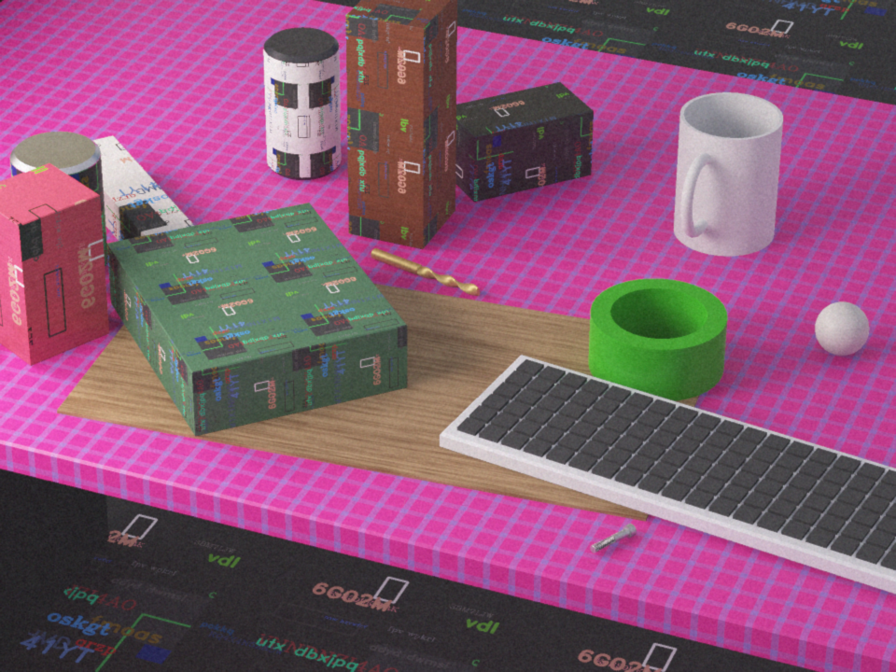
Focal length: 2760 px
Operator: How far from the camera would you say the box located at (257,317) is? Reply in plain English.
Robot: 2.14 meters or so.
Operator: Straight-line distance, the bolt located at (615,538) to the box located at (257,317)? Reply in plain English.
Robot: Estimated: 0.35 meters.
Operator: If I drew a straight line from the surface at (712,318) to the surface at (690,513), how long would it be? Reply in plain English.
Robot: Approximately 0.22 meters.
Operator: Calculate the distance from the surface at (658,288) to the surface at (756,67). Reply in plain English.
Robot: Just about 2.20 meters.
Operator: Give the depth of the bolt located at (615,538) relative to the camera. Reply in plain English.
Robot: Somewhere near 1.99 meters.
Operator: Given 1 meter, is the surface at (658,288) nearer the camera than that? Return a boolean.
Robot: false
